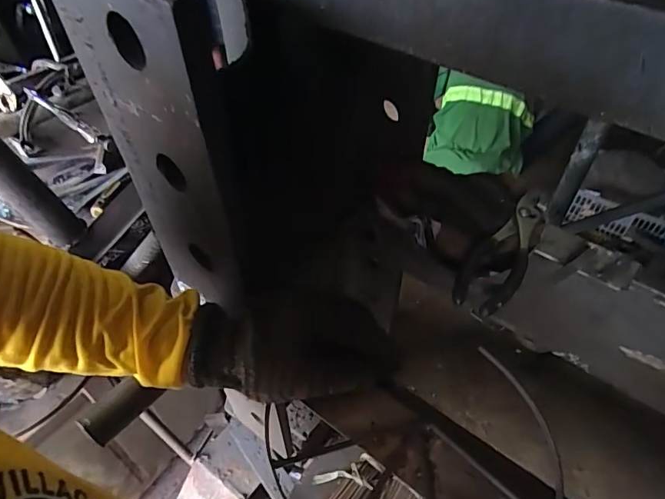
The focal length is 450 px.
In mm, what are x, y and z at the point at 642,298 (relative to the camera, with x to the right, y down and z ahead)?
(323, 52, 461)

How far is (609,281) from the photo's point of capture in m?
0.451

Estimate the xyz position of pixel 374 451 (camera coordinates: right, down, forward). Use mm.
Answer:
(32, 155, 337)

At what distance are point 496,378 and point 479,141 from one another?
0.831m

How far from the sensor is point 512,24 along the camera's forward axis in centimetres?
20.7

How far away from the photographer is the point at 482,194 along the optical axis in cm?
52.9

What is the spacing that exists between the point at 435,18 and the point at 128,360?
1.025ft

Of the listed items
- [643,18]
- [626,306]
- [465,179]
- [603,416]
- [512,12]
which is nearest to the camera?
[643,18]

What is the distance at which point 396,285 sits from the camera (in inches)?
29.87

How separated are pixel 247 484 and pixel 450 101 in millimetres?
1380

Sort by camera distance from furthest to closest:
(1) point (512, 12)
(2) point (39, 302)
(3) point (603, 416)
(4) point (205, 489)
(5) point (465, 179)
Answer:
(3) point (603, 416)
(4) point (205, 489)
(5) point (465, 179)
(2) point (39, 302)
(1) point (512, 12)

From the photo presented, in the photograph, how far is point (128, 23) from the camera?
0.251m

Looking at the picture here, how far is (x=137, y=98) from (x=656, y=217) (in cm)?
177.8

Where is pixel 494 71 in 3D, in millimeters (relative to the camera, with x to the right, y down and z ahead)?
(79, -85, 221)

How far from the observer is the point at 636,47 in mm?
181

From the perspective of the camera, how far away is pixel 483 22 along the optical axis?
21.5 centimetres

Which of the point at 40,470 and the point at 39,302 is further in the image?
the point at 39,302

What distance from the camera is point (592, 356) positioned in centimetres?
55.0

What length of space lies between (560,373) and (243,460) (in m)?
0.989

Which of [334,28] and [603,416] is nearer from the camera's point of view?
[334,28]

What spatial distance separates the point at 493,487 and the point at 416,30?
1.011ft

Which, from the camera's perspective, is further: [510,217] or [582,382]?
[582,382]

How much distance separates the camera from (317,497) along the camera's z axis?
82.1 cm
